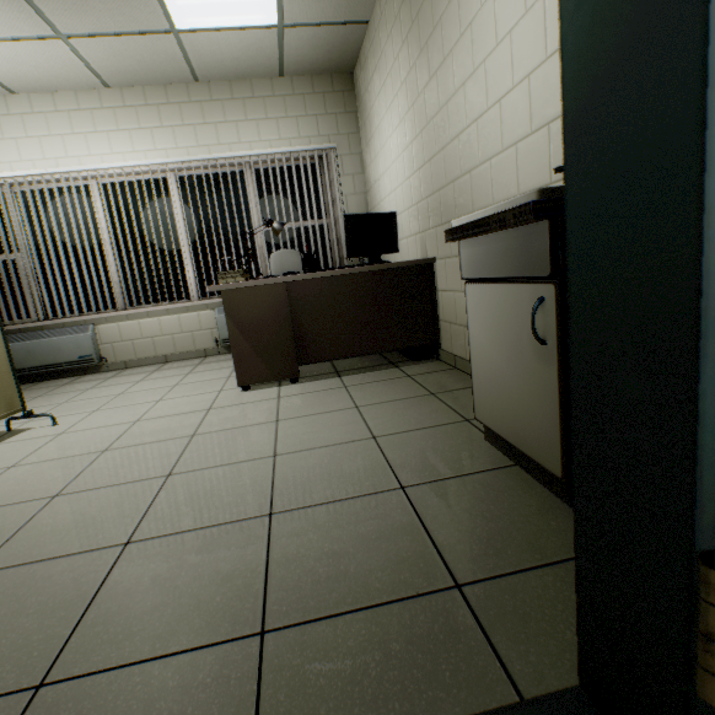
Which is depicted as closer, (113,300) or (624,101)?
(624,101)

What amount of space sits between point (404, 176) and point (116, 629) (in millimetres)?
3659

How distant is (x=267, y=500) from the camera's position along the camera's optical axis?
1.54 meters

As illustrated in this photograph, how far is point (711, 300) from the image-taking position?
1.37ft

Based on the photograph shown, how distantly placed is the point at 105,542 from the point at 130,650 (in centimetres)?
56

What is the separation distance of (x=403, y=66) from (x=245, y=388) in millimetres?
2962

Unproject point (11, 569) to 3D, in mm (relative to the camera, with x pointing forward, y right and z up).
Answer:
(1306, -1162, -709)

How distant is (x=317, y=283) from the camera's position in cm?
315

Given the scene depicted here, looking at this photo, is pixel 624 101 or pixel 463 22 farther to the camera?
pixel 463 22

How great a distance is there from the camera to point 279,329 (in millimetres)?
3129

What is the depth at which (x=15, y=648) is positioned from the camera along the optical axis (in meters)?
1.00

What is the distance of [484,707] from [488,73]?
8.41 feet

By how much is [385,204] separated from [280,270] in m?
1.39

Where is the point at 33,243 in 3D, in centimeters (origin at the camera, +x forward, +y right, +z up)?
(452, -386, 135)

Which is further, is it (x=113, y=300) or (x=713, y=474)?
(x=113, y=300)

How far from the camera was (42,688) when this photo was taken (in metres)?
0.89

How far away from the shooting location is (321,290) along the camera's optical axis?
3.17m

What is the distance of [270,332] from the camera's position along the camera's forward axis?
3120 millimetres

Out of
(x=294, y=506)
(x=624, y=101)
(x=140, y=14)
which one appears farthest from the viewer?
(x=140, y=14)

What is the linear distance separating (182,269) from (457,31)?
4.10m

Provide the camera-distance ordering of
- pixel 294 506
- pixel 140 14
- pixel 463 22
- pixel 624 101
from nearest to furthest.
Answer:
pixel 624 101
pixel 294 506
pixel 463 22
pixel 140 14

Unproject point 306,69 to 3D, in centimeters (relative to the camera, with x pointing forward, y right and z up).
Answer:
(459, -62, 345)

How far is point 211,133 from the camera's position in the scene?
15.4 feet
